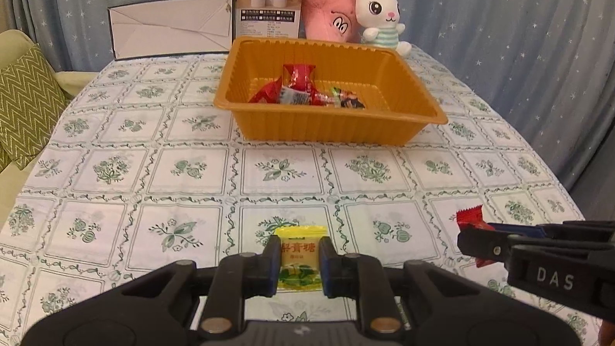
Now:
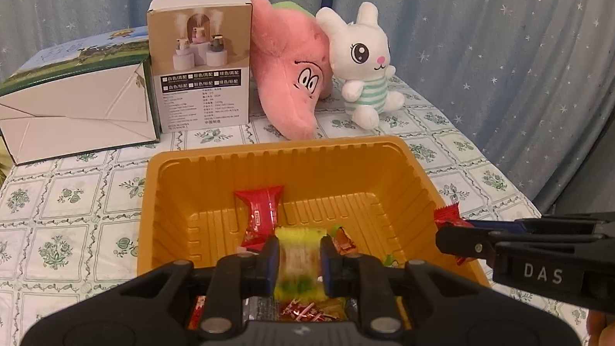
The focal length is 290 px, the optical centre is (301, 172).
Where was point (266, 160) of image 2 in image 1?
[305, 48]
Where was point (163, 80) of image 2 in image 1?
[242, 12]
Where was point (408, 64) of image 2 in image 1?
[426, 38]
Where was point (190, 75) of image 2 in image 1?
[261, 11]
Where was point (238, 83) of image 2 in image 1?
[292, 20]
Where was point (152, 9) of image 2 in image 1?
out of view
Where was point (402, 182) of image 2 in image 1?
[393, 73]
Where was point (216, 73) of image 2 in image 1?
[278, 12]
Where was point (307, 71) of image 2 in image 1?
[339, 19]
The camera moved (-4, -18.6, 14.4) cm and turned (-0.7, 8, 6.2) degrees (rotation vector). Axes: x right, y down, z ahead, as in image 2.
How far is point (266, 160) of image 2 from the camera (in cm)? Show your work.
Match in image 1: (305, 48)
Lens distortion: too large to triangulate
Depth by eye: about 27.6 cm
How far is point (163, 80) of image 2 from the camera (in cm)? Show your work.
Match in image 1: (242, 12)
Lens distortion: too large to triangulate
Depth by eye: about 33.3 cm
